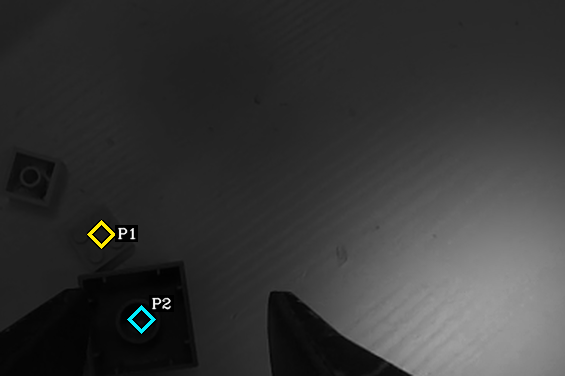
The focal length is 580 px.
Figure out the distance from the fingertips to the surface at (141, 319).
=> 3.1 centimeters.
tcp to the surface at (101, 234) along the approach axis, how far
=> 3.6 centimeters.
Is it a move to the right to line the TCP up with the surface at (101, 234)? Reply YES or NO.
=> NO.
